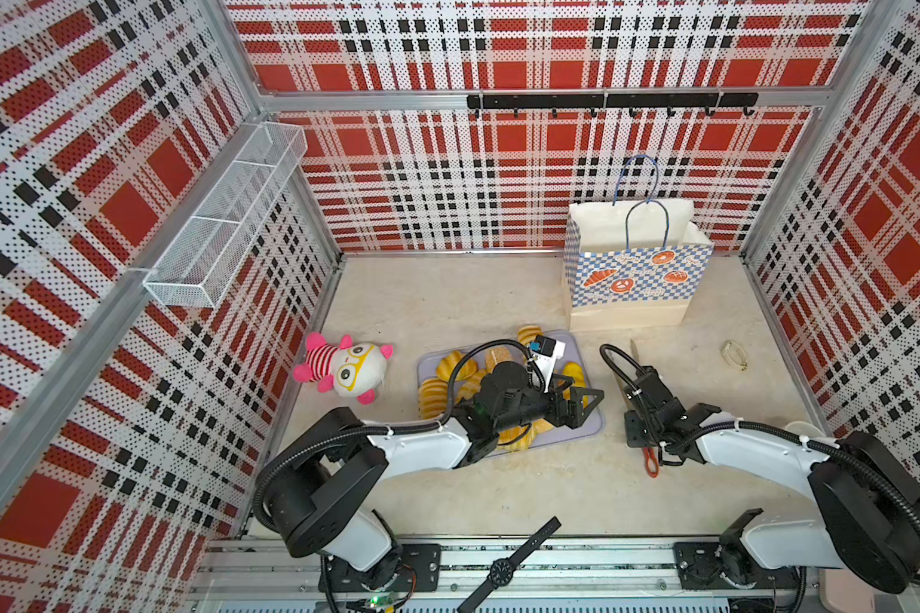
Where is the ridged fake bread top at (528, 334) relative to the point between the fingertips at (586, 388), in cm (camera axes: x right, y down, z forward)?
-10.6, -8.1, 20.1
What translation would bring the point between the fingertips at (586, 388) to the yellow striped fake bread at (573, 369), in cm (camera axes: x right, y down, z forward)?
-0.8, -1.0, 14.4
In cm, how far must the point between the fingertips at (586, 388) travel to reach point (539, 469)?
19.7
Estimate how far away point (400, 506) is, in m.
0.824
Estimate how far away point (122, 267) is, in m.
0.619
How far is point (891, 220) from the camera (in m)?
0.791
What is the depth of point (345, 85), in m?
0.900
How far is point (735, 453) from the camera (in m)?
0.574
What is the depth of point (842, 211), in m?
0.915
